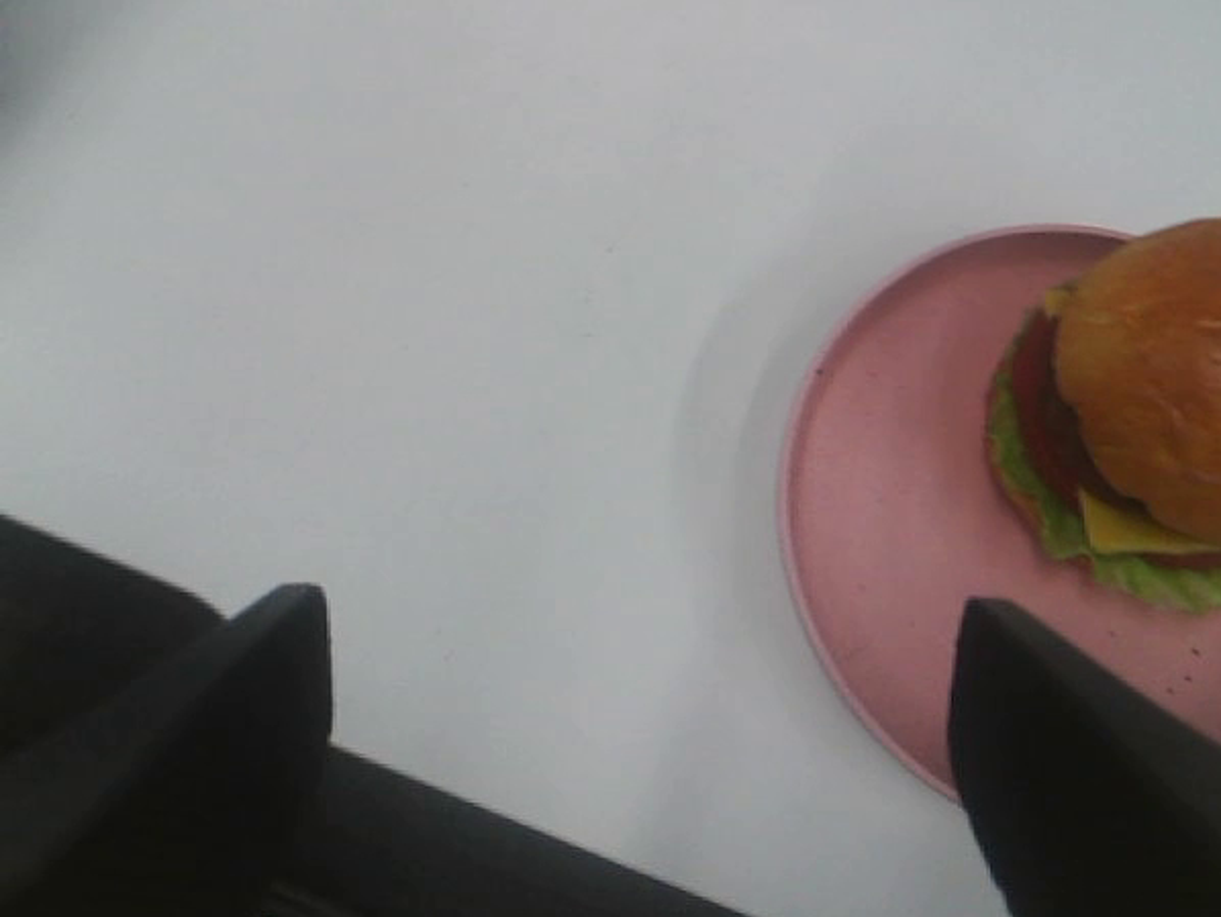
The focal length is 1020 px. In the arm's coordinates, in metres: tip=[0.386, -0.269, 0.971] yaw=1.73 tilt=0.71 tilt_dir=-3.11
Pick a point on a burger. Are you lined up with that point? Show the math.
Burger: at (1193, 376)
Where the gripper would land if it went straight down: (564, 726)
Offset right in the image: about 0.157 m
Offset up in the image: about 0.084 m
Image right, in the arm's axes = (cos(yaw), sin(yaw)) = (cos(1.73), sin(1.73)) = (-0.159, 0.987)
Image up, in the arm's axes = (-sin(yaw), cos(yaw)) = (-0.987, -0.159)
Move = offset right * image right + offset up * image up = 0.157 * (-0.159, 0.987) + 0.084 * (-0.987, -0.159) = (-0.108, 0.142) m
Goal = tip + move = (0.386, -0.269) + (-0.108, 0.142) = (0.278, -0.127) m
Length of the move = sqrt((-0.108)^2 + 0.142^2) = 0.178 m
Lined up (within 0.02 m)? 0.178 >= 0.02, so no
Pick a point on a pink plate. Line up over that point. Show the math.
Pink plate: at (899, 497)
Where the gripper would land if it went straight down: (564, 726)
Offset right in the image: about 0.109 m
Offset up in the image: about 0.072 m
Image right, in the arm's axes = (cos(yaw), sin(yaw)) = (cos(1.73), sin(1.73)) = (-0.159, 0.987)
Image up, in the arm's axes = (-sin(yaw), cos(yaw)) = (-0.987, -0.159)
Move = offset right * image right + offset up * image up = 0.109 * (-0.159, 0.987) + 0.072 * (-0.987, -0.159) = (-0.088, 0.096) m
Goal = tip + move = (0.386, -0.269) + (-0.088, 0.096) = (0.298, -0.173) m
Length of the move = sqrt((-0.088)^2 + 0.096^2) = 0.130 m
Lined up to begin with (within 0.02 m)? 0.130 >= 0.02, so no
